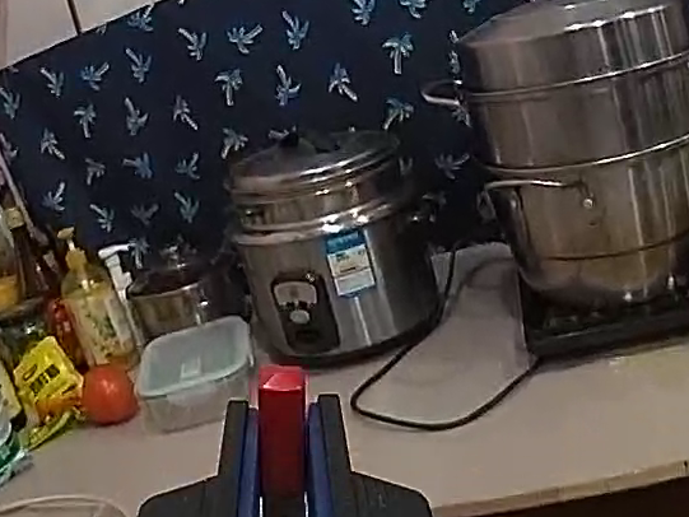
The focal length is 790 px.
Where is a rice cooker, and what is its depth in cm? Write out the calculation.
Position in the image: (325, 212)
Edge pixels: (242, 263), (419, 226)
Span in pixels = sqrt((419 - 242)^2 + (263 - 226)^2) = 181 px
Real span: about 22.7 cm
Depth = focal length * real span / span in pixels = 790 * 22.7 / 181 = 99.1 cm
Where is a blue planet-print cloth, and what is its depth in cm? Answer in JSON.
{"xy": [120, 126], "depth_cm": 129.0}
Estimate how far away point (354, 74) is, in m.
1.160
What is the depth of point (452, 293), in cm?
111.4
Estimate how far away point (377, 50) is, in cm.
113.9
